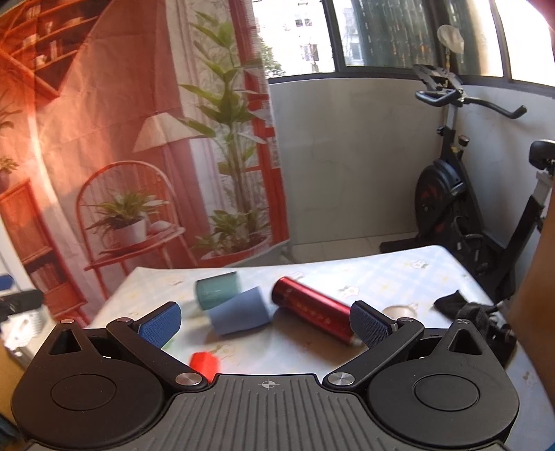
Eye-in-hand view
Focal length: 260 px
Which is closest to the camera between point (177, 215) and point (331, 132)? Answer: point (177, 215)
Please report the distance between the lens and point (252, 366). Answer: 0.41 metres
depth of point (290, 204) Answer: 1.56 metres
